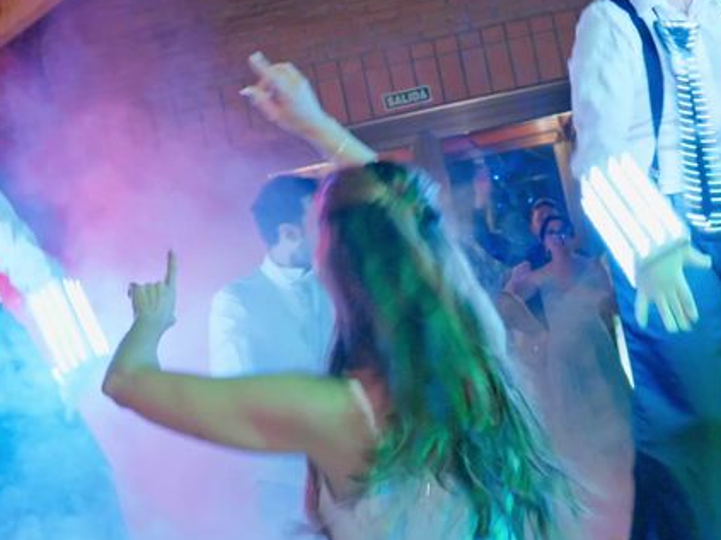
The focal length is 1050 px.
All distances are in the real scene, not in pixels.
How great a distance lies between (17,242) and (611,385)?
2131 mm

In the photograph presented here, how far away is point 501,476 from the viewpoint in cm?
144

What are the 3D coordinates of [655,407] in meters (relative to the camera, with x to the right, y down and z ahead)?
(0.51, 0.24, 1.80)

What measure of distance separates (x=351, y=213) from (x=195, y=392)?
0.33 meters

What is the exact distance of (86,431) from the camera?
97.7 inches

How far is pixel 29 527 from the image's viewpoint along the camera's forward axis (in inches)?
92.0

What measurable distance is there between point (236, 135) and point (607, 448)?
6.43 feet

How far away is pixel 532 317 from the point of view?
3.69m

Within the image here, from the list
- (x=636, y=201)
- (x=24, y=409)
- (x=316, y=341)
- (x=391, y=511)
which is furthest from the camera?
(x=316, y=341)

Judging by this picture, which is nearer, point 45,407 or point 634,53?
point 634,53

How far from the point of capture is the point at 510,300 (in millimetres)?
3704

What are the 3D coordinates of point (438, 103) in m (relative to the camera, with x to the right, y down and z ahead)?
(0.32, -0.69, 4.30)

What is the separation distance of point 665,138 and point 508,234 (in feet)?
7.52

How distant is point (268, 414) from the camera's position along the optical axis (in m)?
1.34

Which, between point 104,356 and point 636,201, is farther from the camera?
point 104,356

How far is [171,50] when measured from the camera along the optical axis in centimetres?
441

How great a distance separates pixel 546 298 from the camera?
3.71 metres

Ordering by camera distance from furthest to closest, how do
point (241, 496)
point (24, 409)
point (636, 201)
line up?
point (241, 496)
point (24, 409)
point (636, 201)

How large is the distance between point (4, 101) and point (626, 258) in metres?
3.29

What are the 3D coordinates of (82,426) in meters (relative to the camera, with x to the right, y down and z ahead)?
(-0.64, 0.36, 2.48)

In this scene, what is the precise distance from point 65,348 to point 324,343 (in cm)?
70

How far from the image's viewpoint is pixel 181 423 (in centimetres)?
134

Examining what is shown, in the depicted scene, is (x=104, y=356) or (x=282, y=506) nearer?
(x=104, y=356)
